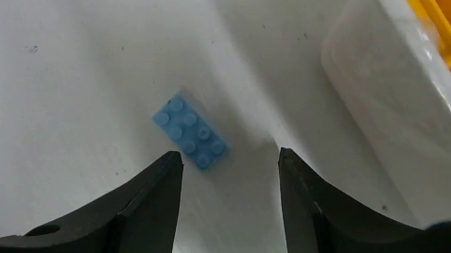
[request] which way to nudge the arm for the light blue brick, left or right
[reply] left
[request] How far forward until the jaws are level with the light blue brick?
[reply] 11 millimeters
